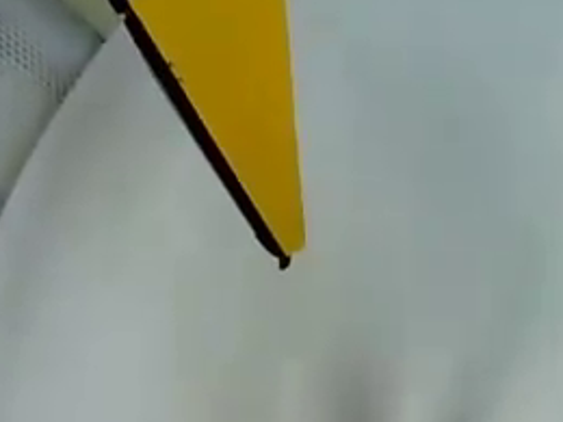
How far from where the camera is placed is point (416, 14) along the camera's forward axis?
18.1cm

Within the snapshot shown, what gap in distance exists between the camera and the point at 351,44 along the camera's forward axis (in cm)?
17.6

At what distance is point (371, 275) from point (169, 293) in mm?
63

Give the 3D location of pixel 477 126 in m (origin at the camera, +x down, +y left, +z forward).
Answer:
(-0.033, -0.067, 0.151)

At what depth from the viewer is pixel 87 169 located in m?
0.17

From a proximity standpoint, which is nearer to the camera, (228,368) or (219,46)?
(219,46)

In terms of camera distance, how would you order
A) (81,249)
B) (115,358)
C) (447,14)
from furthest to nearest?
(447,14), (81,249), (115,358)

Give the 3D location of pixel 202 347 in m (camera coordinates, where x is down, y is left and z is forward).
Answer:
(0.040, 0.024, 0.132)

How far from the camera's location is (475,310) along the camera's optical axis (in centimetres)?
12.3

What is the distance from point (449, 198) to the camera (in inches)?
5.51

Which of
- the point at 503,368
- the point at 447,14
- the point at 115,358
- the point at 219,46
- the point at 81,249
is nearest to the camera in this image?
the point at 219,46

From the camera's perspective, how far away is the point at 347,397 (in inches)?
4.66

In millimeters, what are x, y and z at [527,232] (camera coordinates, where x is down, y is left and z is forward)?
(4, -77, 131)

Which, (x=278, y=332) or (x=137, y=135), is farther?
(x=137, y=135)

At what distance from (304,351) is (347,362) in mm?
13

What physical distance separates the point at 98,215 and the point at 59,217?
0.02 metres

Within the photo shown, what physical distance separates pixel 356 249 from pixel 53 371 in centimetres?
11.0

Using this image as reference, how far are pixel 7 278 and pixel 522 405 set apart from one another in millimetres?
187

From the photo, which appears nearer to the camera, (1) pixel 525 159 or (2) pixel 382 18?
(1) pixel 525 159

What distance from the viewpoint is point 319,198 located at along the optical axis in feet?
0.48

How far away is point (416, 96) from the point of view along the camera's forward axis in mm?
160

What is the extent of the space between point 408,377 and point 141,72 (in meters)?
0.16

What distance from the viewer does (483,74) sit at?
0.529 ft
